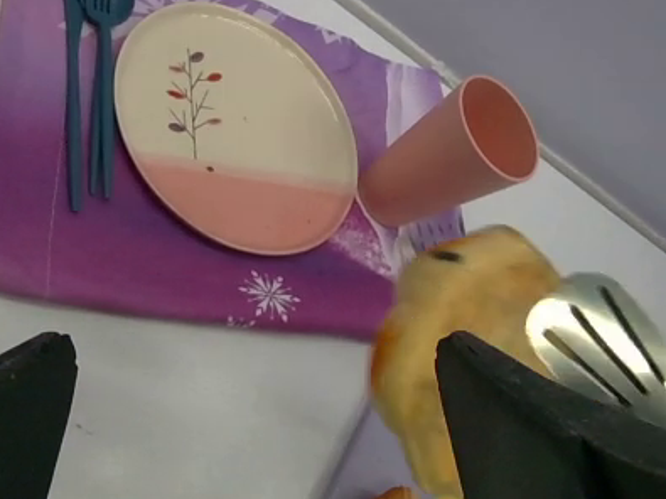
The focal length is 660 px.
<question>Give the depth of pixel column 601, row 41 relative to the camera. Measure in cm.</question>
<answer>about 69.0 cm</answer>
<question>Need depth of pixel column 117, row 425 from the camera. Measure in cm.</question>
<answer>about 36.7 cm</answer>
<question>What's the camera depth reading for pixel column 656, row 130? Measure in cm.</question>
<answer>about 77.9 cm</answer>
<question>How far from the camera would you say pixel column 24, row 469 is? Measure in cm.</question>
<answer>about 11.5 cm</answer>
